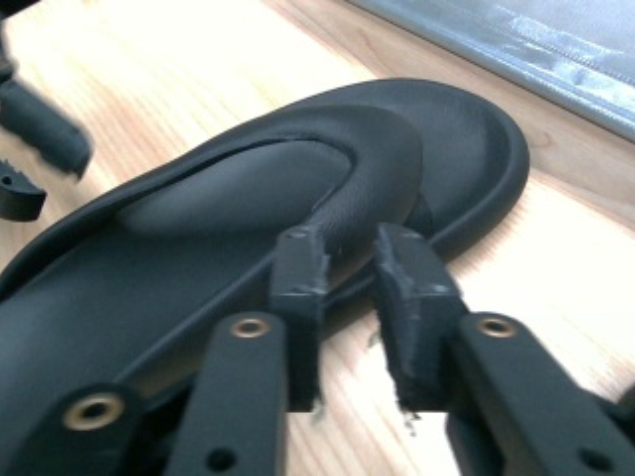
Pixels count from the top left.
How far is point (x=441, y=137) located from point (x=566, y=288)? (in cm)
About 7.8cm.

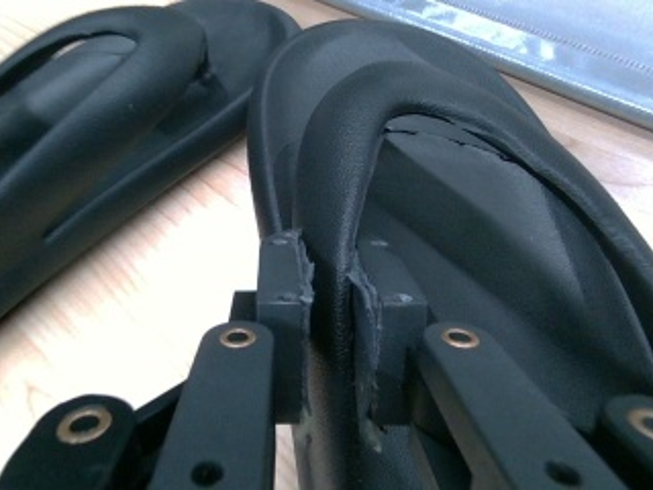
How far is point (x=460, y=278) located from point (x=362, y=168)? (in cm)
About 7.0cm.

